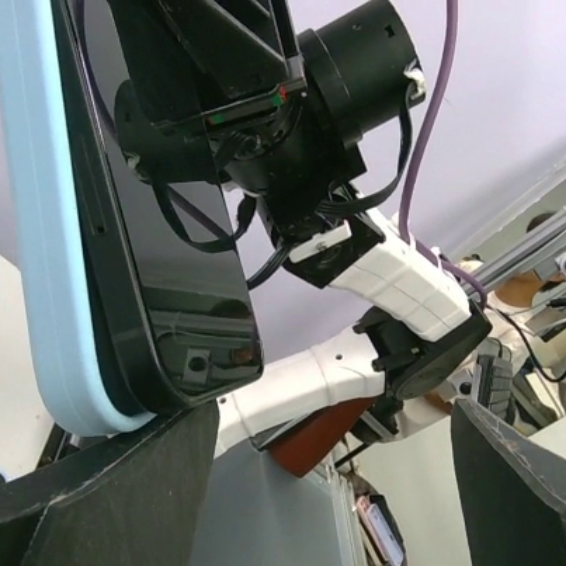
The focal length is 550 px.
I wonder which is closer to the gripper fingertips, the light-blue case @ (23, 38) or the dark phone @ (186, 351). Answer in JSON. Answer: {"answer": "dark phone"}
